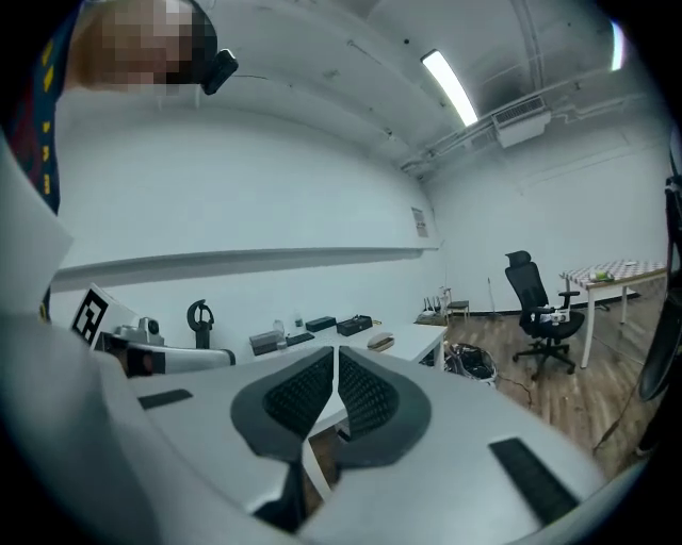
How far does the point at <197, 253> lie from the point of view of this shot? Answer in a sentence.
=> In this image, the depth of the point at <197, 253> is roughly 88.1 centimeters.
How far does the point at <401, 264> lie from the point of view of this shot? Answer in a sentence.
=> In this image, the depth of the point at <401, 264> is roughly 229.2 centimeters.
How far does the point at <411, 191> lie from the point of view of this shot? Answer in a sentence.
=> In this image, the depth of the point at <411, 191> is roughly 264.0 centimeters.
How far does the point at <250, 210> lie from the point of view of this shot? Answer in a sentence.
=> In this image, the depth of the point at <250, 210> is roughly 111.9 centimeters.
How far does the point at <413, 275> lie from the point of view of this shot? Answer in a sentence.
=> In this image, the depth of the point at <413, 275> is roughly 244.4 centimeters.
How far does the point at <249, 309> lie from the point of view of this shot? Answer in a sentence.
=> In this image, the depth of the point at <249, 309> is roughly 114.3 centimeters.
